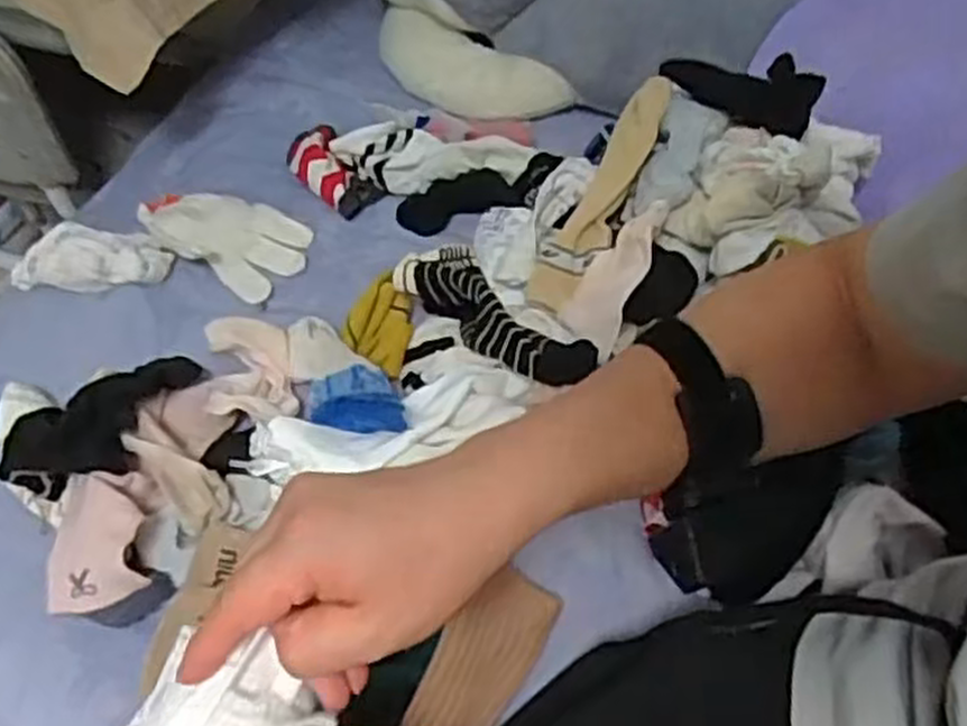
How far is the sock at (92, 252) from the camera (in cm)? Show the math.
Edge pixels: (14, 264), (170, 272)
Physical span ≈ 13.7 cm
Apparent span = √((170 − 14)² + (272 − 264)²) = 156 px
Focal length ≈ 890 px
Distance from the camera = focal length × physical span / apparent span = 890 × 13.7 / 156 = 78.2 cm
